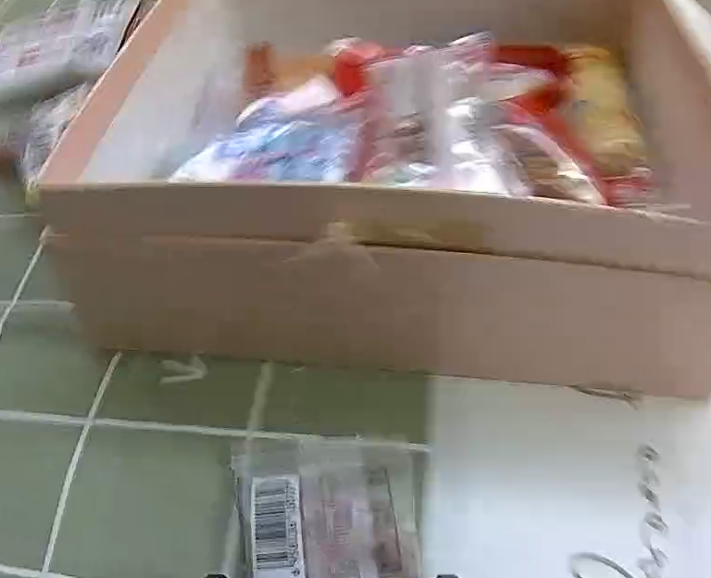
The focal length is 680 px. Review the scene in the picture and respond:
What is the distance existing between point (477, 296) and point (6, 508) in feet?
0.47

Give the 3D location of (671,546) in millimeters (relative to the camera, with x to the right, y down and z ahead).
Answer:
(86, 65, 162)

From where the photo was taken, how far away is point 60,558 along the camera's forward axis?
0.535ft

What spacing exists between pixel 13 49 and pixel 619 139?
314 mm

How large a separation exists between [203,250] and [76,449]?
7.2 cm

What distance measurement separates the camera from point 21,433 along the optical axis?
190mm

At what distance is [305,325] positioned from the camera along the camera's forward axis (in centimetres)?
18.9

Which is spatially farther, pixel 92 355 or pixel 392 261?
pixel 92 355

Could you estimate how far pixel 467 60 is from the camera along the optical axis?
9.67 inches

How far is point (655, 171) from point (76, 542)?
23.8cm

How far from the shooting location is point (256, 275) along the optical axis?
6.95 inches

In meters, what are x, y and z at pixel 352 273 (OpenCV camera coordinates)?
(-0.001, -0.004, 0.173)

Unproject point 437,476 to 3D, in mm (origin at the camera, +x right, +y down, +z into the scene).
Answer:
(22, 49, 178)

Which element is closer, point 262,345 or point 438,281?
point 438,281

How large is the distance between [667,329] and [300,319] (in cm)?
9.9

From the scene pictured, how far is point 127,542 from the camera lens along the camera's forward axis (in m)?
0.17

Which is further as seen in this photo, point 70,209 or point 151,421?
point 151,421

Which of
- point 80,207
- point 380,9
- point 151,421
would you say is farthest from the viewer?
point 380,9

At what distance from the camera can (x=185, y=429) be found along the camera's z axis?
0.623ft

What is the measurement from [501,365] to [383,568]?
7.2 centimetres

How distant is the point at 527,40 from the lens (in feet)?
1.03

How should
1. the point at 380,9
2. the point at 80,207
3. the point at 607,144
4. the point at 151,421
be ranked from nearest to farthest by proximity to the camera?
1. the point at 80,207
2. the point at 151,421
3. the point at 607,144
4. the point at 380,9

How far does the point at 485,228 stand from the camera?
159 mm
